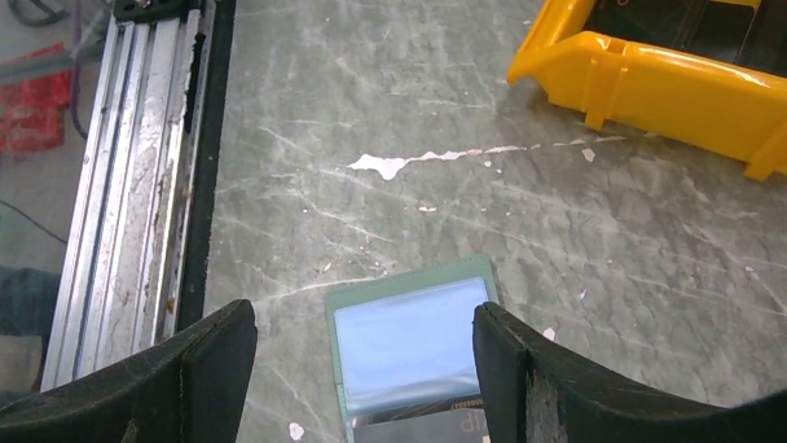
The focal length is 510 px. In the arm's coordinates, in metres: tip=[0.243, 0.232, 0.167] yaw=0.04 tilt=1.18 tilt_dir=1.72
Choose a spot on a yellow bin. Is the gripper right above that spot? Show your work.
Yellow bin: pixel (722, 108)
Where the gripper would land: (443, 352)
Error right in the image ≈ 0.144 m
Error up in the image ≈ 0.107 m
Image right, in the arm's axes = (cos(yaw), sin(yaw)) = (cos(0.04), sin(0.04)) = (0.999, 0.040)
Image up, in the arm's axes = (-sin(yaw), cos(yaw)) = (-0.040, 0.999)
Move = error right × image right + error up × image up = 0.144 × (0.999, 0.040) + 0.107 × (-0.040, 0.999) = (0.140, 0.113) m
Goal = tip + move = (0.243, 0.232) + (0.140, 0.113) = (0.383, 0.345) m
Length of the move = √(0.140² + 0.113²) = 0.180 m
Lined up (within 0.02 m)? 0.180 ≥ 0.02, so no
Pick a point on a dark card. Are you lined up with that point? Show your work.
Dark card: pixel (653, 8)
Where the gripper would land: (443, 352)
Error right in the image ≈ 0.135 m
Error up in the image ≈ 0.202 m
Image right, in the arm's axes = (cos(yaw), sin(yaw)) = (cos(0.04), sin(0.04)) = (0.999, 0.040)
Image up, in the arm's axes = (-sin(yaw), cos(yaw)) = (-0.040, 0.999)
Move = error right × image right + error up × image up = 0.135 × (0.999, 0.040) + 0.202 × (-0.040, 0.999) = (0.127, 0.207) m
Goal = tip + move = (0.243, 0.232) + (0.127, 0.207) = (0.370, 0.439) m
Length of the move = √(0.127² + 0.207²) = 0.243 m
Lined up (within 0.02 m)? 0.243 ≥ 0.02, so no
